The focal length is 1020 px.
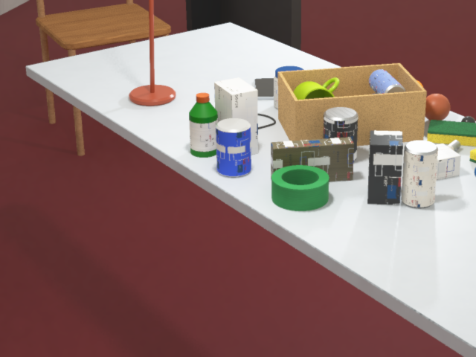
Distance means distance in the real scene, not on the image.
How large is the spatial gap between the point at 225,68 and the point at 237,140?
726 millimetres

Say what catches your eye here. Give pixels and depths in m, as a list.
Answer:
- can [384,82]: 2.339 m

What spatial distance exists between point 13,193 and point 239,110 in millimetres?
1697

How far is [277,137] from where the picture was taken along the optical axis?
93.13 inches

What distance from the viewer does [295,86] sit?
8.002 feet

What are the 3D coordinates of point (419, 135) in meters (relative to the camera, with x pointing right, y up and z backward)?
(0.413, 0.098, -2.328)

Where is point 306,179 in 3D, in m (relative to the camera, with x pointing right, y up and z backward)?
(0.140, -0.002, -2.098)

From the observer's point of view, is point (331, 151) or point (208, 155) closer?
point (331, 151)

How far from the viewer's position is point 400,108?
2291mm

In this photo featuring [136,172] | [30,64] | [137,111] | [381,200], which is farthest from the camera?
[30,64]

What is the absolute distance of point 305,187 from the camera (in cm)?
201.1

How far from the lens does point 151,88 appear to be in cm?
259.3

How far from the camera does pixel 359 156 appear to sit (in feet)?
7.418

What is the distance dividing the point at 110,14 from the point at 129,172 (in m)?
0.708

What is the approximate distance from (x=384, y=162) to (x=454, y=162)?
8.57 inches

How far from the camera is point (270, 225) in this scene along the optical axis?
200.1 centimetres

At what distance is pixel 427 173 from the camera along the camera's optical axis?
1991 mm

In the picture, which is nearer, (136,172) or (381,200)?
(381,200)
